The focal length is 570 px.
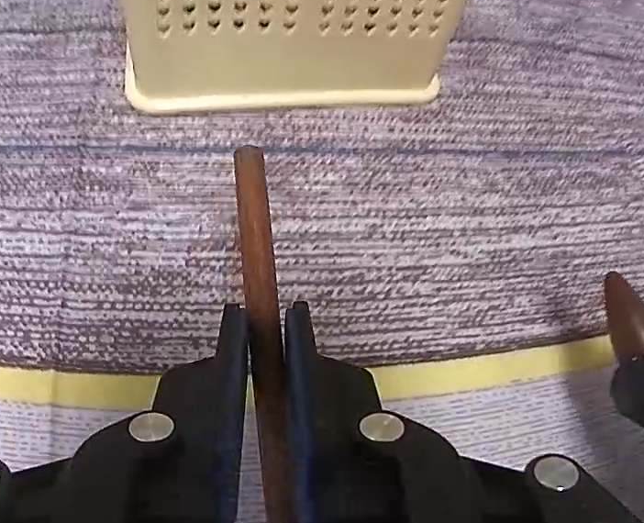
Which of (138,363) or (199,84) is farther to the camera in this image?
(199,84)

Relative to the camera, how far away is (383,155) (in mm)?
210

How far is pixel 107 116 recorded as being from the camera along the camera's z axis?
19.9 cm

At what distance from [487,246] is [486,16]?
154 millimetres

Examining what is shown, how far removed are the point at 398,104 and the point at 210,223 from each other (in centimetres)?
9.9

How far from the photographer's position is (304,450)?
0.268ft

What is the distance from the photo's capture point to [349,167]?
20.4cm

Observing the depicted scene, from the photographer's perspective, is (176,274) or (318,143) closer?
(176,274)

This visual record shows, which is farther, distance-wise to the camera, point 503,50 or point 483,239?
point 503,50

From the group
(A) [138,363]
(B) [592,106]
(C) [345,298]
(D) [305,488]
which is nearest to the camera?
(D) [305,488]

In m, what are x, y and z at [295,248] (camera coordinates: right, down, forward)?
(-0.008, -0.004, 0.183)

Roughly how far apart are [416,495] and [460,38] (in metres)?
0.244

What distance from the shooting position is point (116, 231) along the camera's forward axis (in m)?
0.173

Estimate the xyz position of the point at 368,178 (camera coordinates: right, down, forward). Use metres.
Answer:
(0.017, -0.030, 0.203)

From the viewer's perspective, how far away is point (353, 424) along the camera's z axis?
0.283 feet

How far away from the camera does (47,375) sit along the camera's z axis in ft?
0.474

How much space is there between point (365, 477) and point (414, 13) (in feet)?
0.559

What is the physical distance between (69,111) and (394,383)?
0.508ft

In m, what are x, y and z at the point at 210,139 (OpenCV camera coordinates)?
(-0.041, -0.045, 0.201)

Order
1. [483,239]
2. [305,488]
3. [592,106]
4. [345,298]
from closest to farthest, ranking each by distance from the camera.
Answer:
[305,488] → [345,298] → [483,239] → [592,106]

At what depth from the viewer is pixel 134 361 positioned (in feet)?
0.501

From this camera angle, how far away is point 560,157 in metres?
0.227

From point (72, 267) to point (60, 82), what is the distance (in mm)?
90
